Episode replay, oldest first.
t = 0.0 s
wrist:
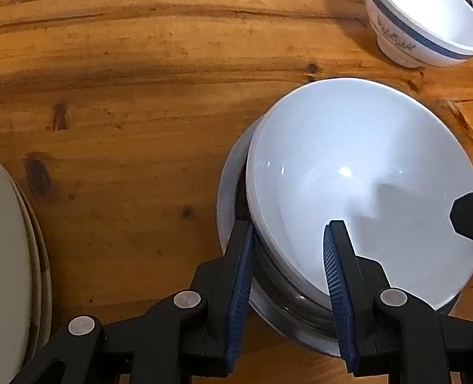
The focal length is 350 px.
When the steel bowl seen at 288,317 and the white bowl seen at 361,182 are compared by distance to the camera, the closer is the steel bowl.
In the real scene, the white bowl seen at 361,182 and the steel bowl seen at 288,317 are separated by 8.1 centimetres, point to point.
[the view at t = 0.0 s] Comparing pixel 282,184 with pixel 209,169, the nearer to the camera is pixel 282,184.
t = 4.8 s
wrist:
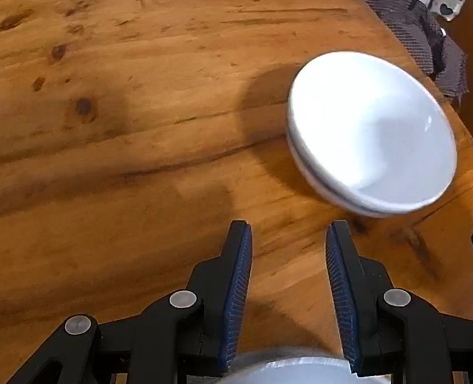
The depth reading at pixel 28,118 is 21.6 centimetres.
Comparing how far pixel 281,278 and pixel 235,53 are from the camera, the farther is pixel 235,53.
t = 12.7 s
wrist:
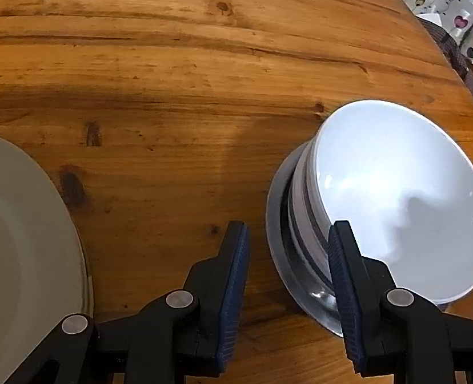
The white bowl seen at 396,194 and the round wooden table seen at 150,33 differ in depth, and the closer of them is the white bowl.
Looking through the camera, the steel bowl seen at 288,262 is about 16.0 centimetres away.
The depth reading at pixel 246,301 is 18.8 centimetres.
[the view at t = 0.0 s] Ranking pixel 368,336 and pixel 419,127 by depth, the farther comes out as pixel 419,127.
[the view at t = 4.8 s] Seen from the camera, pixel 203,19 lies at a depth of 28.8 centimetres.
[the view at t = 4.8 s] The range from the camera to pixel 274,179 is 23.0 centimetres.
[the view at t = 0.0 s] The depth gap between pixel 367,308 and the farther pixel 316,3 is 19.8 centimetres.
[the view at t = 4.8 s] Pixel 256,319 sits 19.0 centimetres from the camera.
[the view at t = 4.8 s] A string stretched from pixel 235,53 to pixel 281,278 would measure 18.3 centimetres.
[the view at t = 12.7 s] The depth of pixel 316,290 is 15.7 centimetres.
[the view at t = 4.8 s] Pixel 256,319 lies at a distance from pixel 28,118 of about 20.2 centimetres.
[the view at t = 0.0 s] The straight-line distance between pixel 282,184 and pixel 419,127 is 8.1 centimetres.
